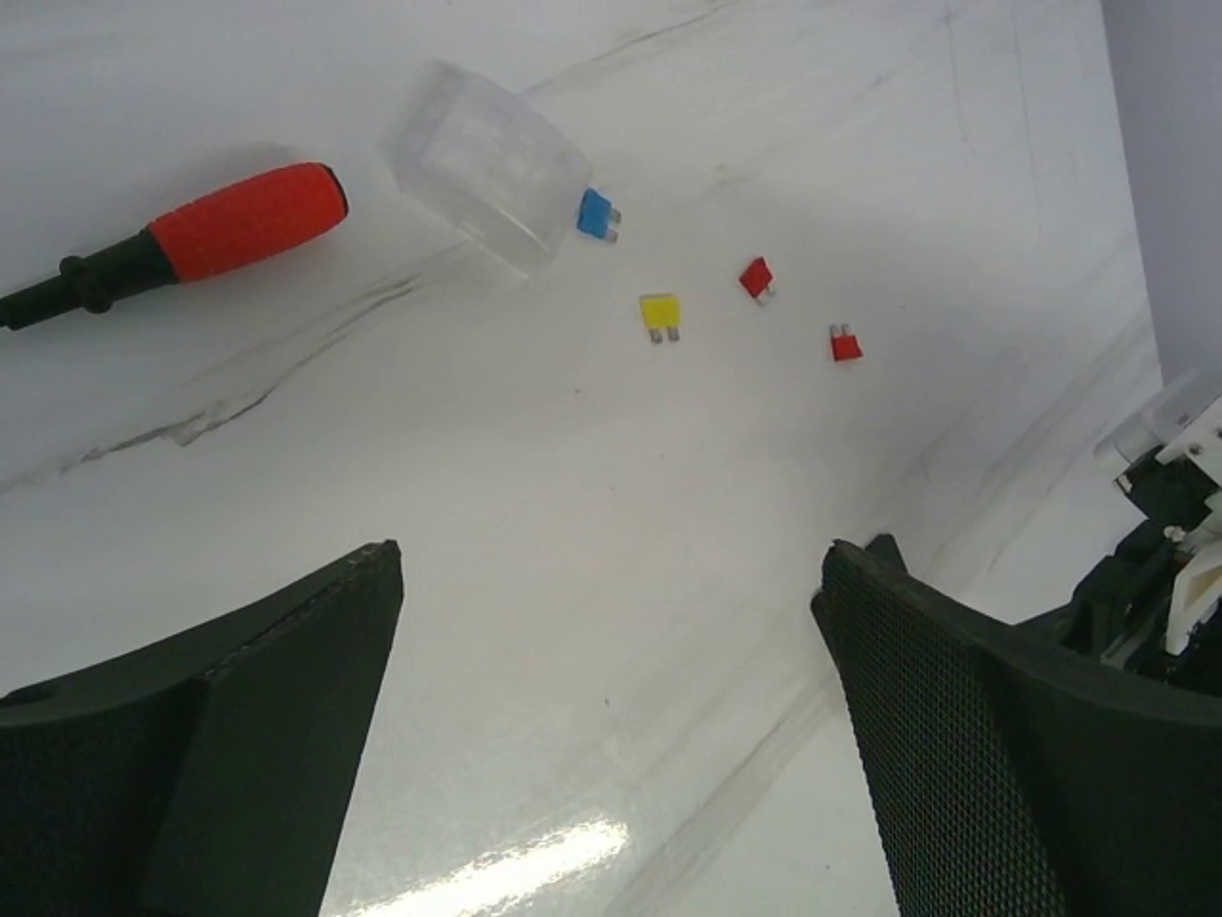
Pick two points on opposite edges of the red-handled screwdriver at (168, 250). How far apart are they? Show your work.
Actual size ≈ 1.8 cm
Edges: (157, 218), (180, 281)
Apparent size = √((180 - 157)² + (281 - 218)²) = 67 px
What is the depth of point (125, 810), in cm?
7.7
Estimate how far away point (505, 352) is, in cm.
28.3
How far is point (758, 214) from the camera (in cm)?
37.2
